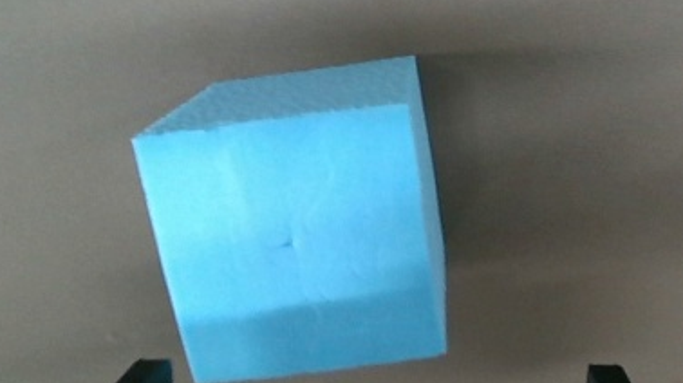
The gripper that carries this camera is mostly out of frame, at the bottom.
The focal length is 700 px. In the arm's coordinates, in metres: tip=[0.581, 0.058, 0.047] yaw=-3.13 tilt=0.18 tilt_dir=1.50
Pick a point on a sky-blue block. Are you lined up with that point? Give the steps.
Sky-blue block: pixel (290, 190)
Going straight down, the gripper lands at: (382, 376)
Offset right in the picture ≈ -0.019 m
Offset up in the picture ≈ 0.046 m
Picture right, in the arm's axes = (cos(yaw), sin(yaw)) = (cos(-3.13), sin(-3.13)) = (-1.000, -0.012)
Picture up, in the arm's axes = (-sin(yaw), cos(yaw)) = (0.012, -1.000)
Move = offset right * picture right + offset up * picture up = -0.019 * (-1.000, -0.012) + 0.046 * (0.012, -1.000) = (0.020, -0.046) m
Target = tip + move = (0.581, 0.058) + (0.020, -0.046) = (0.601, 0.012) m
Length of the move = sqrt(0.020^2 + (-0.046)^2) = 0.050 m
Lined up (within 0.02 m)? 0.050 >= 0.02, so no
